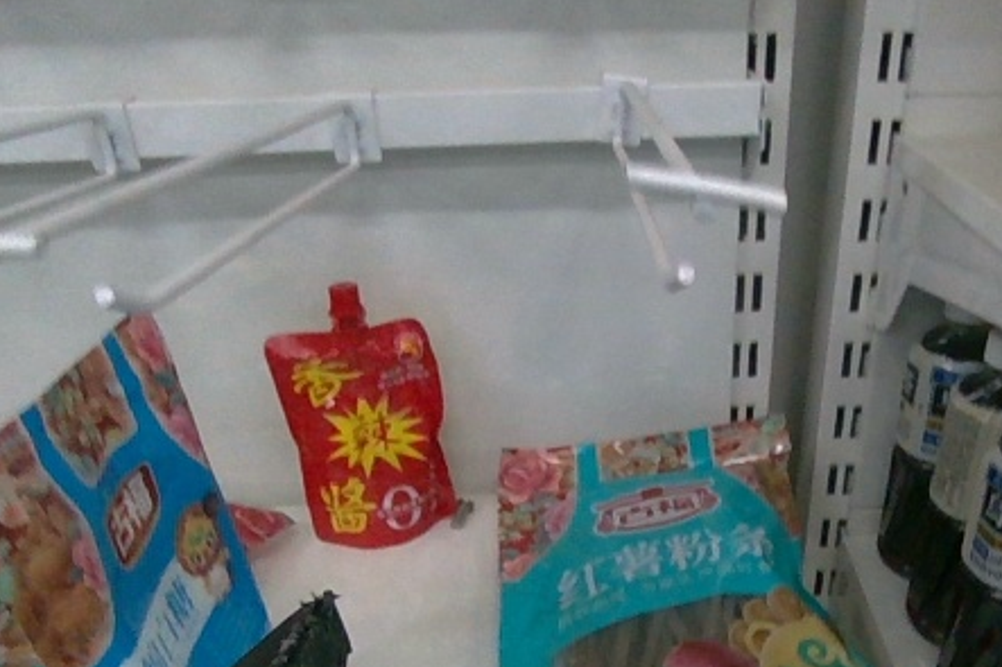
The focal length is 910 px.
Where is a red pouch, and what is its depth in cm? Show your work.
Pixel: (363, 394)
Edges: (292, 435), (442, 393)
Size in pixels = √((442 - 292)² + (435 - 393)²) = 156 px
Physical size ≈ 9.4 cm
Distance from the camera = focal length × physical size / size in pixels = 910 × 9.4 / 156 = 54.8 cm
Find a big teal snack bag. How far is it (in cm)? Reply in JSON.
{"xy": [91, 514], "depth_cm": 30.9}
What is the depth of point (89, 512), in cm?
30.8
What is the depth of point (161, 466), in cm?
36.1
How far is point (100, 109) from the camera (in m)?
0.477
